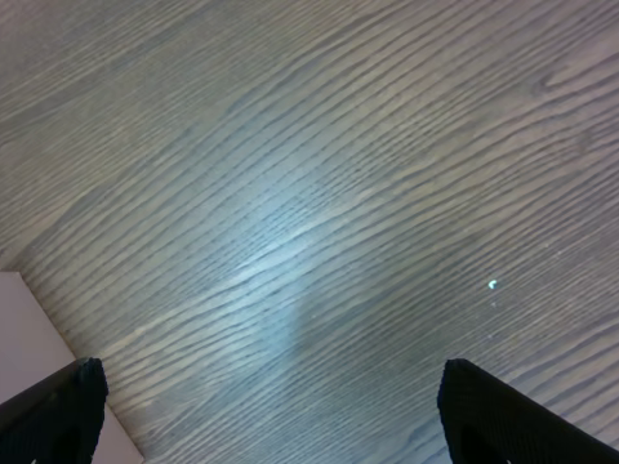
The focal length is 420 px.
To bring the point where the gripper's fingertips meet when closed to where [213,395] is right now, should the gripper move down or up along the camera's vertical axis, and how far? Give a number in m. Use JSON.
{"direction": "down", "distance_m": 0.090}

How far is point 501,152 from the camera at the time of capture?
1.073 feet

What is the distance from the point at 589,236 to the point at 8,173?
0.465m

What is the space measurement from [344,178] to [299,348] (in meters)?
0.134

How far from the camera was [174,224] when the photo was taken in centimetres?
32.8

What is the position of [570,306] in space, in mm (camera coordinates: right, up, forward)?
(182, -52, 314)

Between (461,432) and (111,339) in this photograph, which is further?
(111,339)

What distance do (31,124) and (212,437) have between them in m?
0.305

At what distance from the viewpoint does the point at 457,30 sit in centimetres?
33.9

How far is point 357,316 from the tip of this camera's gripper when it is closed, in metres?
0.228

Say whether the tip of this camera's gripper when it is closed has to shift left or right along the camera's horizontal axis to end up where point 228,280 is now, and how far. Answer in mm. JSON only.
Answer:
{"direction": "left", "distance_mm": 53}

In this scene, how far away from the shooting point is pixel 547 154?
326 mm

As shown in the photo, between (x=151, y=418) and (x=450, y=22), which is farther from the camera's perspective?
(x=450, y=22)

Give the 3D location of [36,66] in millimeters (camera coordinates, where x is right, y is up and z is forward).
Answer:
(-244, 149, 348)

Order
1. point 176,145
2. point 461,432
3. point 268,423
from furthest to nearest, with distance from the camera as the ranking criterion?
1. point 176,145
2. point 268,423
3. point 461,432

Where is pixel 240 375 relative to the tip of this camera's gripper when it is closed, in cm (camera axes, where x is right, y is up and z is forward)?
(-4.3, -7.5, 21.9)

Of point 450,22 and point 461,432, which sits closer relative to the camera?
point 461,432

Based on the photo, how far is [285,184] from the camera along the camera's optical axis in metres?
0.329

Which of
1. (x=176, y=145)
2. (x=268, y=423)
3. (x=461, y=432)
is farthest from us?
(x=176, y=145)

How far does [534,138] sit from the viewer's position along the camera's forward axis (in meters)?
0.327

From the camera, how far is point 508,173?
1.067 feet

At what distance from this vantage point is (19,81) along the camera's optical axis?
13.65 inches

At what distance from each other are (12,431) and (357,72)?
0.331m

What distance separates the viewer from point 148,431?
311 millimetres

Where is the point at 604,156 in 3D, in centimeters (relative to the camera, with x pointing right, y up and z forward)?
(21.2, 5.5, 32.5)

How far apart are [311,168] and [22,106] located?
10.36 inches

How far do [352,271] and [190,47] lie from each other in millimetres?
231
